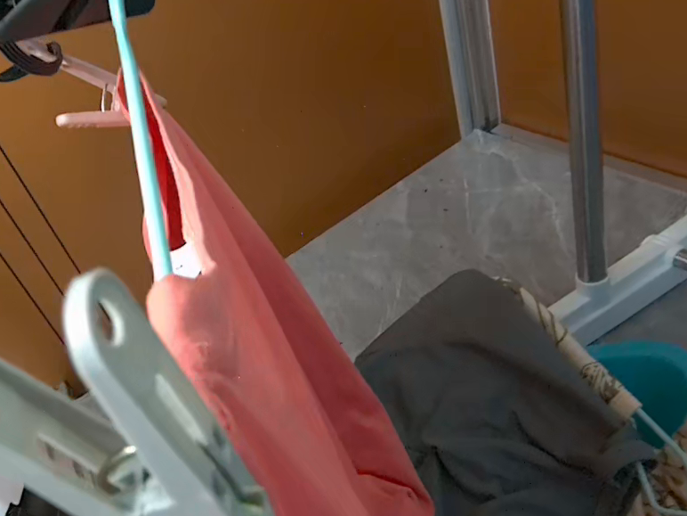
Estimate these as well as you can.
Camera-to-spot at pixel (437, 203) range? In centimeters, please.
The spot at pixel (437, 203) appears at a camera distance of 88.5 centimetres.
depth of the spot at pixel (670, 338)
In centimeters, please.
From the viewpoint of this photo, the spot at pixel (670, 338) is 63.9 centimetres away.
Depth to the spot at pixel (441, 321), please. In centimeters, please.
The image puts the spot at pixel (441, 321) at a depth of 53.4 centimetres.
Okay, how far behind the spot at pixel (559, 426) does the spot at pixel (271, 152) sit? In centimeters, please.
The depth gap between the spot at pixel (559, 426) and the farther spot at pixel (271, 152) is 39.5 centimetres.
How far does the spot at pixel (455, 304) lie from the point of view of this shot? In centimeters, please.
The spot at pixel (455, 304) appears at a camera distance of 53.7 centimetres.
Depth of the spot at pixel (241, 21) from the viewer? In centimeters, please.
The depth of the spot at pixel (241, 21) is 76.7 centimetres.
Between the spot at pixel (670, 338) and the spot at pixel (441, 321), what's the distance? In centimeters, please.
The 3D distance between the spot at pixel (670, 338) and the spot at pixel (441, 321) comes to 23.2 centimetres.
